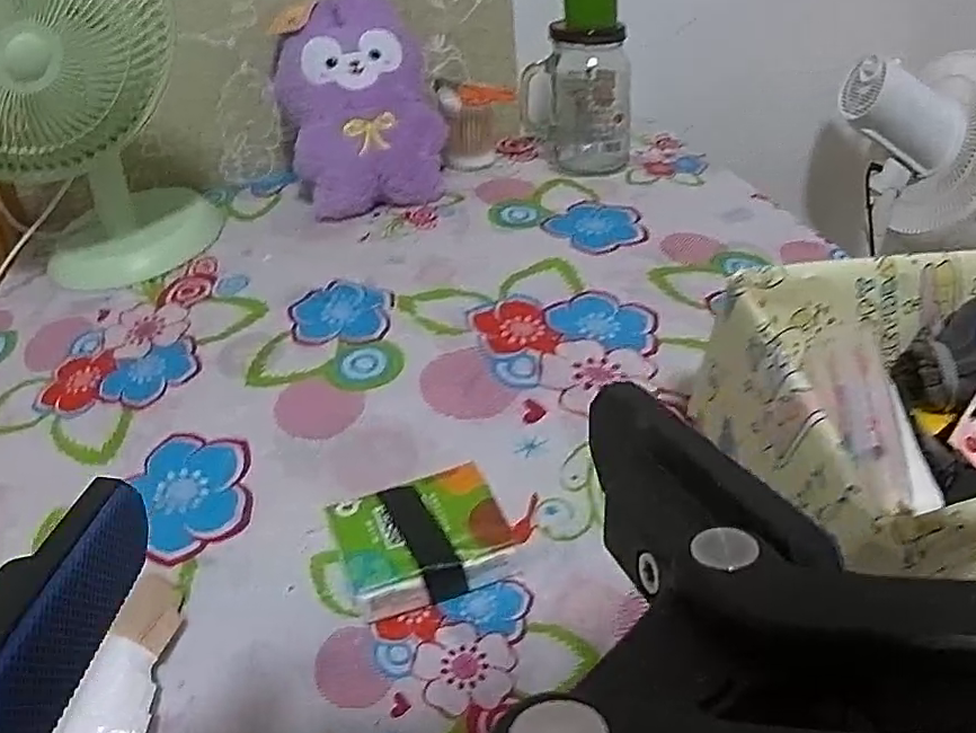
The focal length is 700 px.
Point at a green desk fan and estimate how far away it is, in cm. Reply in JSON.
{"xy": [37, 25], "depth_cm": 39.2}
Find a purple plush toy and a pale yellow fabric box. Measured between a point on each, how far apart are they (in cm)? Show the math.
Purple plush toy: pixel (356, 100), depth ≈ 58.9 cm
Pale yellow fabric box: pixel (757, 406), depth ≈ 25.4 cm
Offset across the image ≈ 28.7 cm
Depth offset = 58.9 - 25.4 = 33.5 cm
Distance = √(offset across the image² + depth offset²) = √(28.7² + 33.5²) = 44.1 cm
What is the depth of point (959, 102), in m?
0.669
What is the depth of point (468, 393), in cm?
39.5
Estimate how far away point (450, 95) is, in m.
0.666
